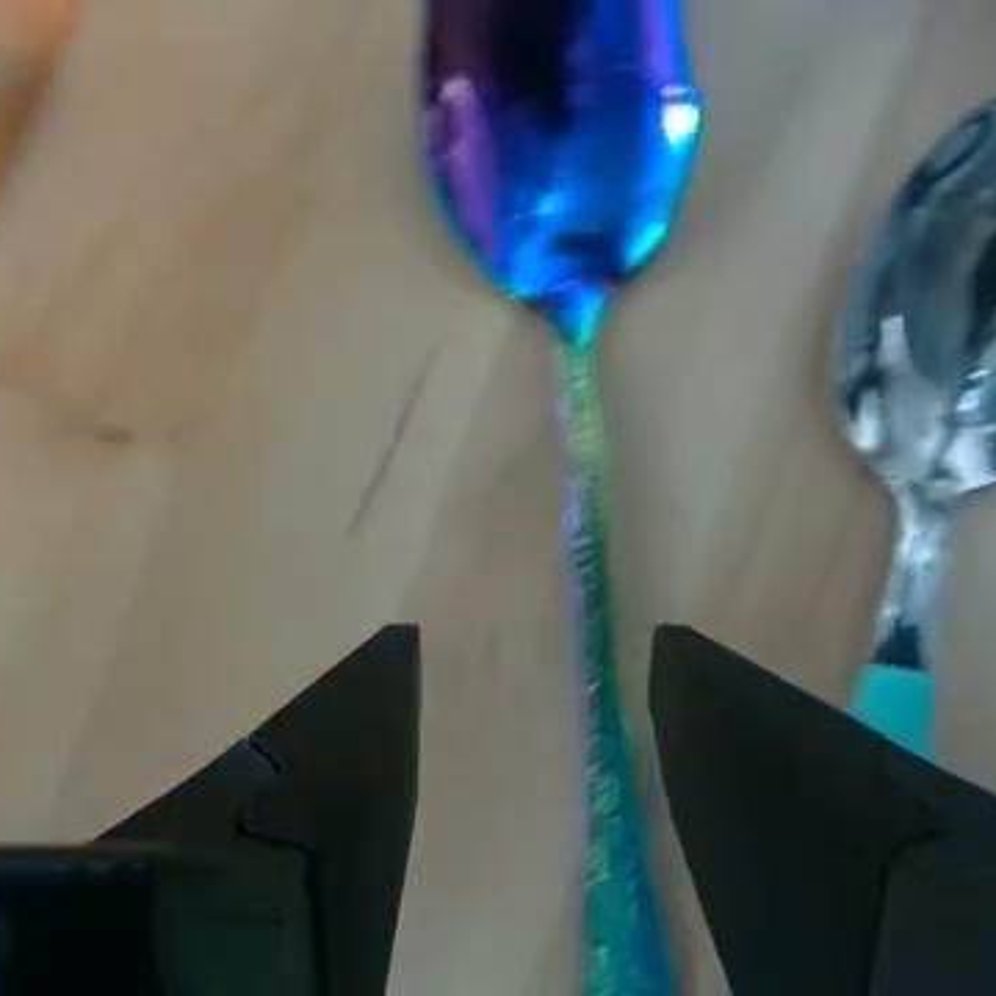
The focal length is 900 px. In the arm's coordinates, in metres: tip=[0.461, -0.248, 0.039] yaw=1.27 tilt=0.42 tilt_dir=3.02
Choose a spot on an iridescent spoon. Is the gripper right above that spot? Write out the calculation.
Iridescent spoon: at (565, 167)
Where the gripper would land: (537, 636)
Offset right in the picture ≈ 0.005 m
Offset up in the picture ≈ 0.069 m
Picture right, in the arm's axes = (cos(yaw), sin(yaw)) = (cos(1.27), sin(1.27)) = (0.296, 0.955)
Picture up, in the arm's axes = (-sin(yaw), cos(yaw)) = (-0.955, 0.296)
Move = offset right × picture right + offset up × picture up = 0.005 × (0.296, 0.955) + 0.069 × (-0.955, 0.296) = (-0.064, 0.025) m
Goal = tip + move = (0.461, -0.248) + (-0.064, 0.025) = (0.397, -0.223) m
Distance to move = √((-0.064)² + 0.025²) = 0.069 m
Lined up (within 0.02 m)? 0.069 ≥ 0.02, so no
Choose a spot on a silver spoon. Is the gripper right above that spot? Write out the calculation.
Silver spoon: at (975, 264)
Where the gripper would land: (537, 636)
Offset right in the picture ≈ 0.065 m
Offset up in the picture ≈ 0.055 m
Picture right, in the arm's axes = (cos(yaw), sin(yaw)) = (cos(1.27), sin(1.27)) = (0.296, 0.955)
Picture up, in the arm's axes = (-sin(yaw), cos(yaw)) = (-0.955, 0.296)
Move = offset right × picture right + offset up × picture up = 0.065 × (0.296, 0.955) + 0.055 × (-0.955, 0.296) = (-0.033, 0.078) m
Goal = tip + move = (0.461, -0.248) + (-0.033, 0.078) = (0.428, -0.170) m
Distance to move = √((-0.033)² + 0.078²) = 0.085 m
Lined up (within 0.02 m)? 0.085 ≥ 0.02, so no
